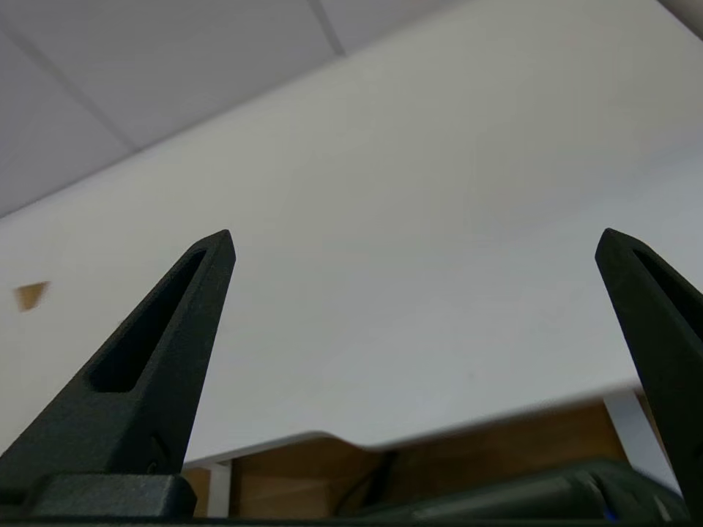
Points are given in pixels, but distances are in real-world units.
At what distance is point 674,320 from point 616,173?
0.35 m

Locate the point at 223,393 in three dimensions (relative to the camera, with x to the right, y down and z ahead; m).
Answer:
(-0.114, 0.117, 0.428)

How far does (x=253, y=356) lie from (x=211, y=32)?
0.46 metres

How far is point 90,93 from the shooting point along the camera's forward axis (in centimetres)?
70.2

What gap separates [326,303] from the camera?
0.44 metres

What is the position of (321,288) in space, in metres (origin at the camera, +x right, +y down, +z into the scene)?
(-0.028, 0.024, 0.450)

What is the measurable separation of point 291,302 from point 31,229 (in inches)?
23.06

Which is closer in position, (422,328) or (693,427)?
(693,427)

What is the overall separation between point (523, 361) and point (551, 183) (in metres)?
0.17

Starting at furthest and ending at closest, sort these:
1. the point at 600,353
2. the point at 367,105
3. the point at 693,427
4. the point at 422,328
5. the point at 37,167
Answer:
the point at 37,167
the point at 367,105
the point at 422,328
the point at 600,353
the point at 693,427

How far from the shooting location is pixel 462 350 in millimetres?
355

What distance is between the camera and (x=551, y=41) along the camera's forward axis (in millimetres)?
524

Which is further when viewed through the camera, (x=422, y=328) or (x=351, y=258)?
(x=351, y=258)

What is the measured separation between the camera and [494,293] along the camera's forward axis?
14.61 inches

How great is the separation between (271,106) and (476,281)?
0.45 meters

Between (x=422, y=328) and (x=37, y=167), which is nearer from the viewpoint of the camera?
(x=422, y=328)

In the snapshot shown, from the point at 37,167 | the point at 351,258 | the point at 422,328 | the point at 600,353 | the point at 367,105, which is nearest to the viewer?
the point at 600,353

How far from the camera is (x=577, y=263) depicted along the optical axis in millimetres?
356

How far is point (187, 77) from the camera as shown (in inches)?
27.40

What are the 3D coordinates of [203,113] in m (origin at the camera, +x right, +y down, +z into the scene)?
(-0.229, -0.234, 0.744)

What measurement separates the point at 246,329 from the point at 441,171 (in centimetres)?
24.9

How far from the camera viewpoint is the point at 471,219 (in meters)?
0.42

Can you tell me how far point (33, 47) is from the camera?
2.137ft
